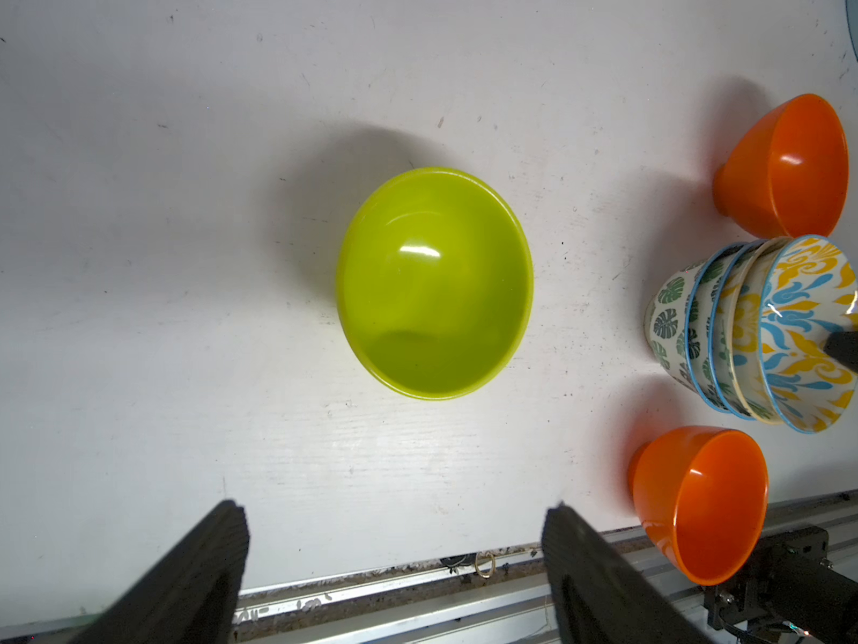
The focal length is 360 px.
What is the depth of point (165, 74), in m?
0.190
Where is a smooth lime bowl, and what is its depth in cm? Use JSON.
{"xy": [435, 266], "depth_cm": 22.9}
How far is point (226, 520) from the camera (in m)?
0.085
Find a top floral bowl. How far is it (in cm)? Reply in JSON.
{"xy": [810, 305], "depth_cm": 26.6}
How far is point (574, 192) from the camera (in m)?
0.280
